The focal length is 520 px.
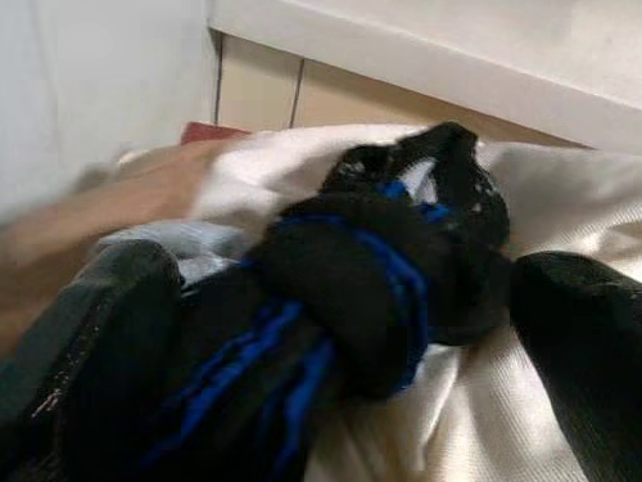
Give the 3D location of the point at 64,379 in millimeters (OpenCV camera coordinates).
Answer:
(-30, 16, 61)

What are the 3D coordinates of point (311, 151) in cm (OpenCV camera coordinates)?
(-0.4, -3.3, 19.0)

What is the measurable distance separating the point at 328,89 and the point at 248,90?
71 mm

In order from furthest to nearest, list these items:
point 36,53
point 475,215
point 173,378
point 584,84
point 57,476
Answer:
point 584,84 > point 36,53 > point 475,215 > point 173,378 > point 57,476

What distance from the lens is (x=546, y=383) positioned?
94 millimetres

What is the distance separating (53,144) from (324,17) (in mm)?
216

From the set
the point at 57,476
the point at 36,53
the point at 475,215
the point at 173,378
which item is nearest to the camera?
the point at 57,476

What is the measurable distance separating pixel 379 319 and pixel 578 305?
0.107 ft

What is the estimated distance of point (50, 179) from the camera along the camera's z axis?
0.255m

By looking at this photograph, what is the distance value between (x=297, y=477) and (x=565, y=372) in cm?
4.7

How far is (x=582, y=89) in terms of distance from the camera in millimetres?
351

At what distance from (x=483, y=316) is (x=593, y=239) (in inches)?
1.92

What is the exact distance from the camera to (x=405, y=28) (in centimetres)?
36.4

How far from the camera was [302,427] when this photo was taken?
87mm

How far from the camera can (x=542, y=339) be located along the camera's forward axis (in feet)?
0.304

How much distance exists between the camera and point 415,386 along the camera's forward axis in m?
0.111

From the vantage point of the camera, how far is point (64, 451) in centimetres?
6.2

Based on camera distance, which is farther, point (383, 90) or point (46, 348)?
point (383, 90)

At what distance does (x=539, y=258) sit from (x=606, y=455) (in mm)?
34

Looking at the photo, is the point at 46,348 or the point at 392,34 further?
the point at 392,34

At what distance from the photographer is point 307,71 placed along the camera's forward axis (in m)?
0.411

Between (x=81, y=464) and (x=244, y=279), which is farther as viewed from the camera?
(x=244, y=279)

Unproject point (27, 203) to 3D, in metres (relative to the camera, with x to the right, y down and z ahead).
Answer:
(-0.140, -0.018, 0.243)
